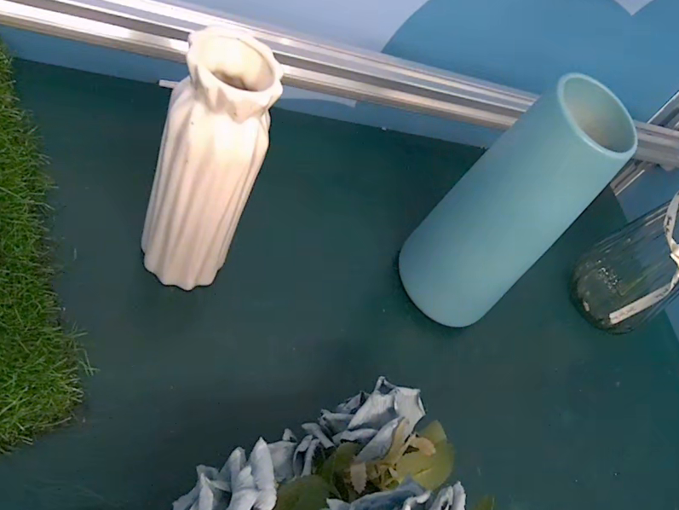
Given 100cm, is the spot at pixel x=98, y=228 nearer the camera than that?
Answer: yes
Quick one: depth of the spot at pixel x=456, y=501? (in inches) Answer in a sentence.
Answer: The spot at pixel x=456, y=501 appears at a camera distance of 10.6in.
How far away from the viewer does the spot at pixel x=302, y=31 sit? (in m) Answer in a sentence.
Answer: The spot at pixel x=302, y=31 appears at a camera distance of 0.520m.
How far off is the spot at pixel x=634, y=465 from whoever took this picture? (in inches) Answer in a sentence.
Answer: The estimated depth of the spot at pixel x=634, y=465 from the camera is 20.3in.
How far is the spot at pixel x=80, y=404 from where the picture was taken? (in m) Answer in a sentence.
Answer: The spot at pixel x=80, y=404 is at a depth of 0.365m.
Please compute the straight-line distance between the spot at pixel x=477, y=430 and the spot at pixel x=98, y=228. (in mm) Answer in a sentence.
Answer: The direct distance between the spot at pixel x=477, y=430 and the spot at pixel x=98, y=228 works out to 328mm.
